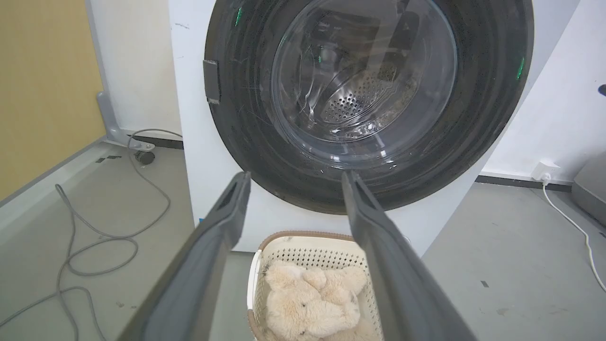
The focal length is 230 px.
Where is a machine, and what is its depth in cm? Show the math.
Pixel: (331, 86)
Edge pixels: (182, 127), (504, 127)
Size in the image = 504 - 182 = 322 px
Physical size: about 56.6 cm
Depth = focal length * physical size / size in the image = 230 * 56.6 / 322 = 40.4 cm
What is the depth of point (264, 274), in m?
0.472
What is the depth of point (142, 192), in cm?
80.1
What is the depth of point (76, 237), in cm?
62.0
